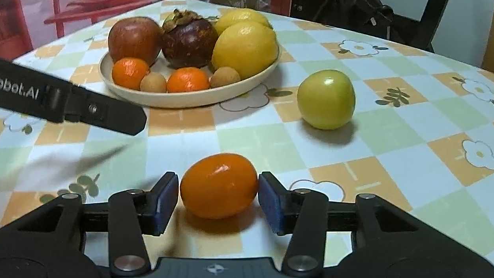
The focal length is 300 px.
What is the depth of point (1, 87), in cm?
8.9
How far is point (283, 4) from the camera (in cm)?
114.6
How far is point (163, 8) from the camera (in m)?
0.569
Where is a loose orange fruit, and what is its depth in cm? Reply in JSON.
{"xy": [218, 186], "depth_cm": 13.0}
